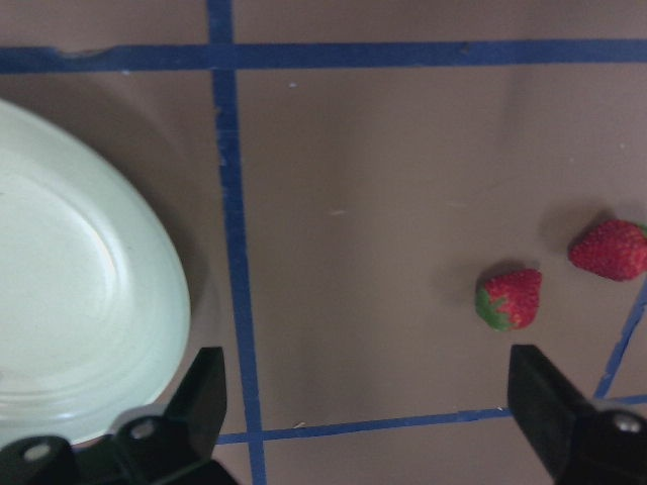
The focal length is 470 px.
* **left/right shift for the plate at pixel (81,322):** 14.1 cm left.
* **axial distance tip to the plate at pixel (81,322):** 7.5 cm.
